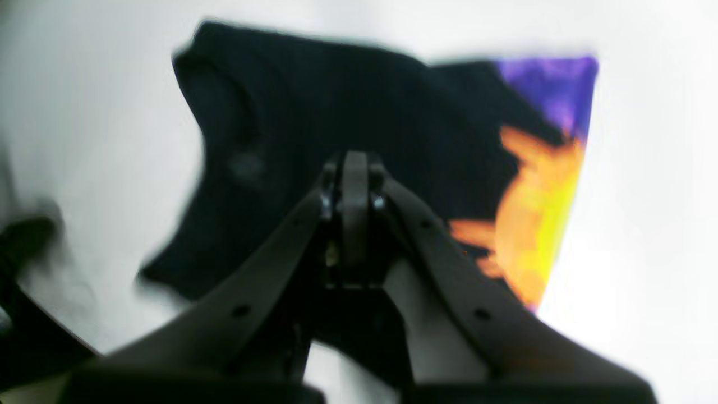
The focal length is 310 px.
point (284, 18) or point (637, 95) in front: point (637, 95)
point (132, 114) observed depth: 10.6 inches
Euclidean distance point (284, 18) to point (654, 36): 9.7 inches
